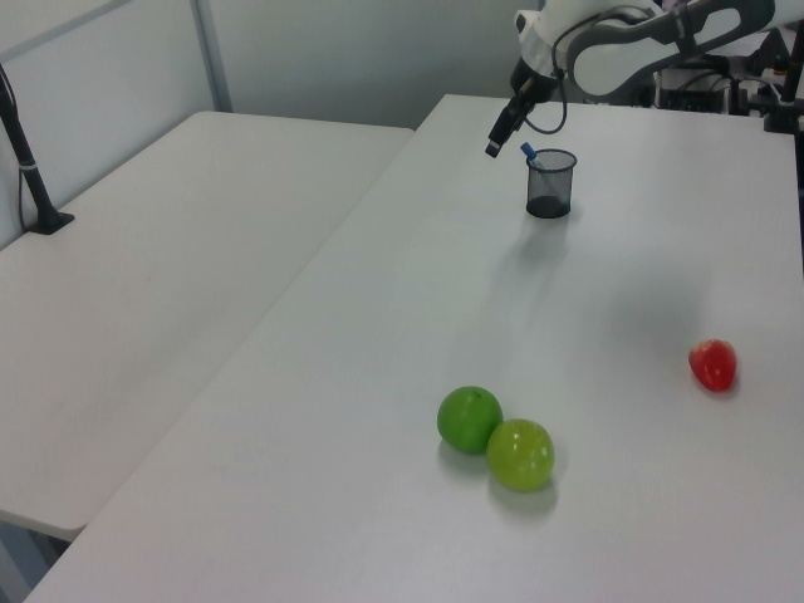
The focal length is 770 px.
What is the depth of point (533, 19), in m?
1.145
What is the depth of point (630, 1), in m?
1.031
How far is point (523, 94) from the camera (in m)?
1.179
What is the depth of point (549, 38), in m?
1.094
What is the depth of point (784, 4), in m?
0.886
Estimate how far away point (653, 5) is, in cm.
104.5
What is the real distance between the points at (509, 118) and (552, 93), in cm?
7.6
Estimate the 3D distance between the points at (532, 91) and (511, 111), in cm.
4.2
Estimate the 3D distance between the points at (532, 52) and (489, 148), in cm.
17.9
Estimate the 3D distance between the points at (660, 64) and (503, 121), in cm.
28.4
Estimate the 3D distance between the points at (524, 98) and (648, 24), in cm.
26.1
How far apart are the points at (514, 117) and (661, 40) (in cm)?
27.7
